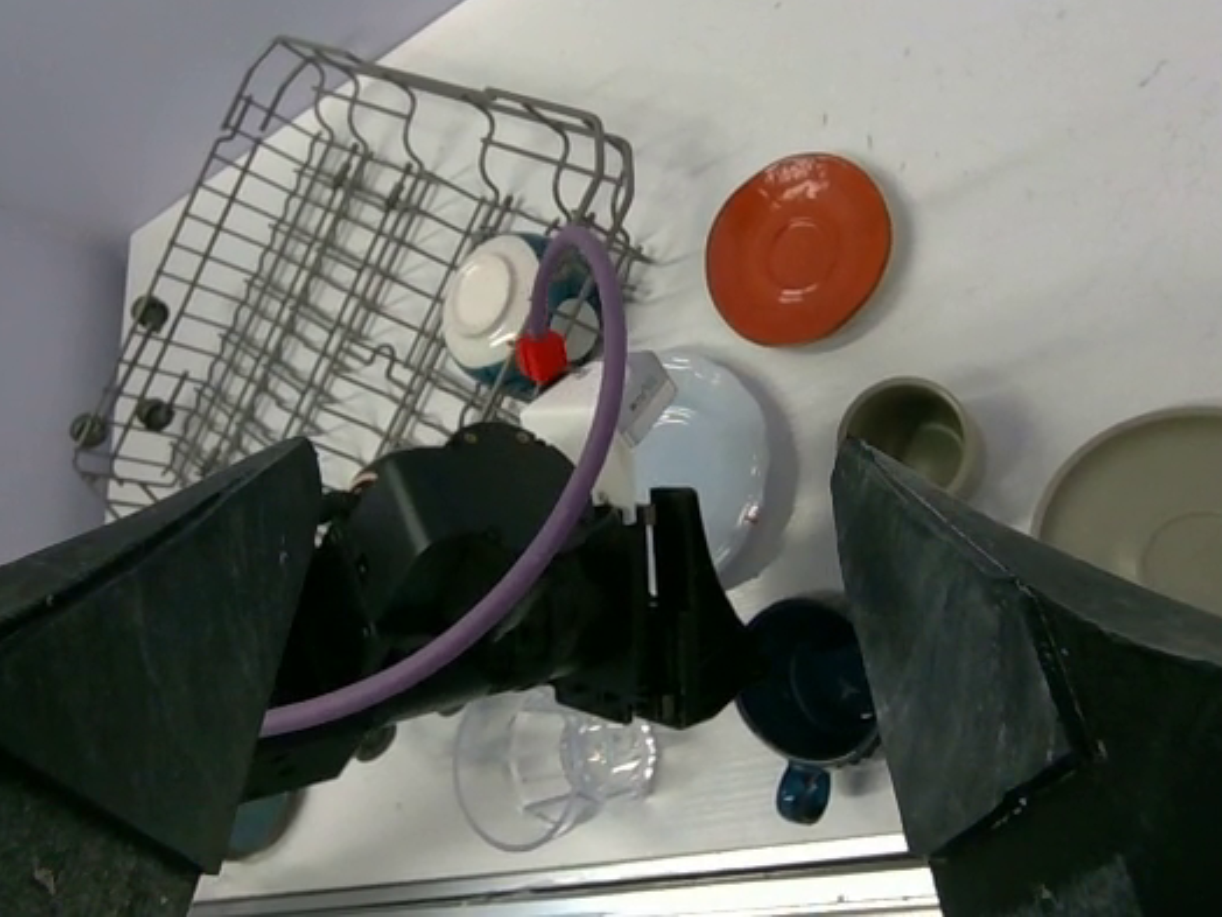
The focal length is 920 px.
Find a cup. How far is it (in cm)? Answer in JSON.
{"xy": [915, 421], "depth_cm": 47.3}
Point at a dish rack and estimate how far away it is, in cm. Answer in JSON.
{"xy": [355, 180], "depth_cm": 83.8}
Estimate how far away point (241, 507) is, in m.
0.119
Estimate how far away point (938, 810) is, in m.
0.102
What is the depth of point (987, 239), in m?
0.498
